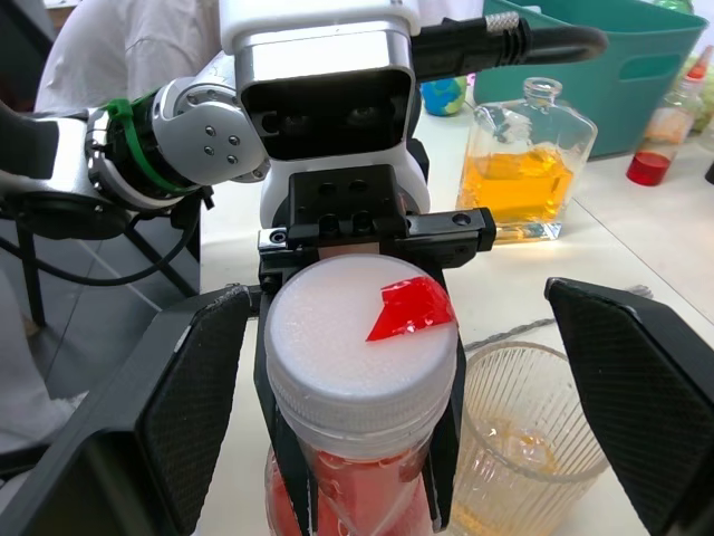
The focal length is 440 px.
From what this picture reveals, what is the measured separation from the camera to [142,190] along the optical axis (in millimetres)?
258

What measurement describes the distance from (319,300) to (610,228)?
446mm

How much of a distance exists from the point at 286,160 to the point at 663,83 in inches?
21.78

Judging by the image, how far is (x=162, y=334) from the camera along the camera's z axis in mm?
71

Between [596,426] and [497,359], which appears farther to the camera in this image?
[497,359]

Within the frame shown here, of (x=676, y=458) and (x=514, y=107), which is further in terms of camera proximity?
(x=514, y=107)

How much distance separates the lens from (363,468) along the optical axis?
0.300ft

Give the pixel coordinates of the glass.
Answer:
[524, 434]

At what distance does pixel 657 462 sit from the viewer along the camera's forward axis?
6.7 centimetres

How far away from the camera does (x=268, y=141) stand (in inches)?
4.69

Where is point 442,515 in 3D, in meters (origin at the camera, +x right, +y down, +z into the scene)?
(0.023, 0.067, 0.116)

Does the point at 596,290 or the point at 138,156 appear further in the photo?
the point at 138,156

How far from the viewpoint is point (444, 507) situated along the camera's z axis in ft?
0.38

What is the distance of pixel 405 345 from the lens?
8.2cm

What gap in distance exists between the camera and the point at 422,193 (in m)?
0.17

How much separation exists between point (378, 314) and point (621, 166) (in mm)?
571

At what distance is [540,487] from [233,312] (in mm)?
162

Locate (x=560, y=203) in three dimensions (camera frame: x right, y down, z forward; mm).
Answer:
(189, -55, 401)
